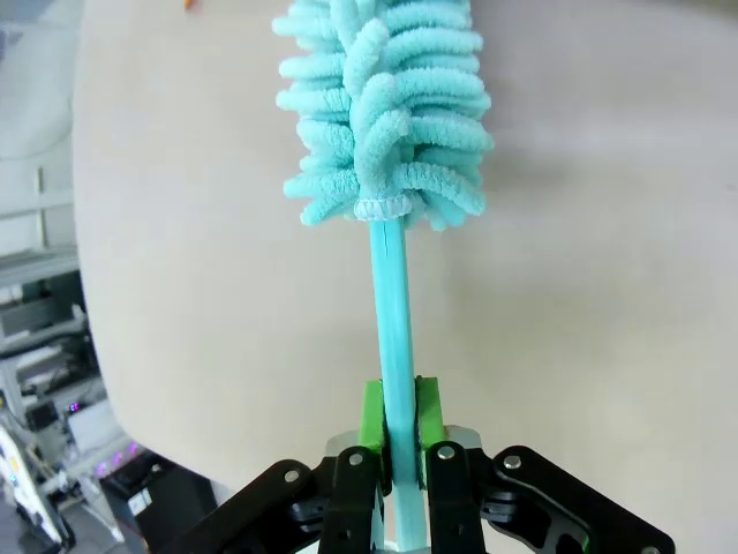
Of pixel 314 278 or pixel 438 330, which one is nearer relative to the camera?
pixel 438 330

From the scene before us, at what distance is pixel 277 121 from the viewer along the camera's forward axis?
252 mm

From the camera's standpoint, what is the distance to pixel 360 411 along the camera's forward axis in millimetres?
279

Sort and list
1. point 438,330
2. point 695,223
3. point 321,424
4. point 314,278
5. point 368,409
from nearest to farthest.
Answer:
point 368,409 < point 695,223 < point 438,330 < point 314,278 < point 321,424

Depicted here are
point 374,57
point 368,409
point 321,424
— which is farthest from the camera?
point 321,424

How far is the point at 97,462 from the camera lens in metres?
1.448

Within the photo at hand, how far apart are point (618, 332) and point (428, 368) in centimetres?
11.5

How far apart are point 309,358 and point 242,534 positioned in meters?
0.203

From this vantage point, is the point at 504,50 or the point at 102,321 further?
the point at 102,321

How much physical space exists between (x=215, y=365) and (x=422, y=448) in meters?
0.258

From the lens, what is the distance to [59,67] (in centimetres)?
175.0

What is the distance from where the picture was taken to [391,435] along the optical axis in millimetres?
126

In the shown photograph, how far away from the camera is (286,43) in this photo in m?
0.236

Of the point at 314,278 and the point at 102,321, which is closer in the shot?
the point at 314,278

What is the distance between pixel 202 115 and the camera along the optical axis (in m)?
0.275

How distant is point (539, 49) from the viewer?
182mm

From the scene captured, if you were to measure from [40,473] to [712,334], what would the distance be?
2.043 metres

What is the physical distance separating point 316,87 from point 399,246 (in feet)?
0.187

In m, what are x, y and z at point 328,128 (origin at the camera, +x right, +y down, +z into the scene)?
(-0.013, -0.046, 0.119)

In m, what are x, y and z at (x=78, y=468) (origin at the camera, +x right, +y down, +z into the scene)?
(-1.259, 0.793, 1.364)

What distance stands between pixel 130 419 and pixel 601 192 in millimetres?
503

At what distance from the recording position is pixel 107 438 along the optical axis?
1.574m

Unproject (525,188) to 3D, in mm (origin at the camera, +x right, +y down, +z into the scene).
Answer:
(80, -49, 205)
